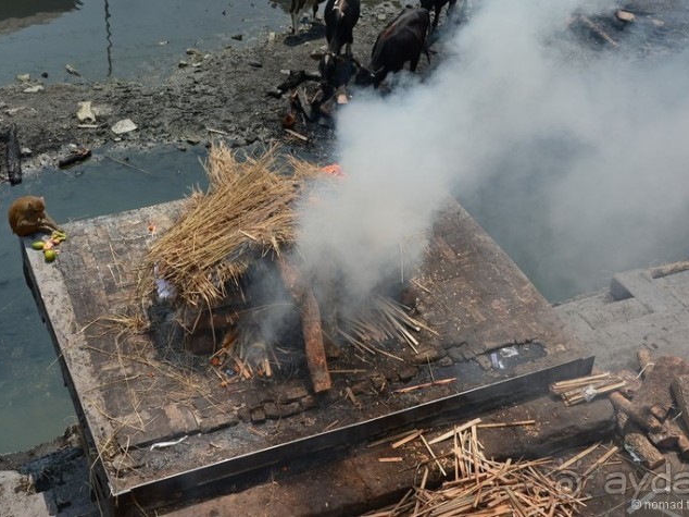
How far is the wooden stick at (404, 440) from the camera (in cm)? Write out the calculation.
Edges: (391, 448), (422, 431)
True span ~ 25.8 cm
Span in the image = sqrt((422 - 391)**2 + (448 - 431)**2) = 35 px
Focal length ~ 790 px
Distance = focal length * true span / span in the image = 790 * 25.8 / 35 = 582.3 cm
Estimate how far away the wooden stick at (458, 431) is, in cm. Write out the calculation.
Edges: (429, 443), (480, 418)
True span ~ 42.9 cm
Span in the image = sqrt((480 - 429)**2 + (443 - 418)**2) = 57 px
Distance = focal length * true span / span in the image = 790 * 42.9 / 57 = 594.6 cm
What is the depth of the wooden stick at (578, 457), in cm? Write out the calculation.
Edges: (557, 470), (599, 444)
True span ~ 37.2 cm
Span in the image = sqrt((599 - 557)**2 + (470 - 444)**2) = 49 px
Distance = focal length * true span / span in the image = 790 * 37.2 / 49 = 599.8 cm
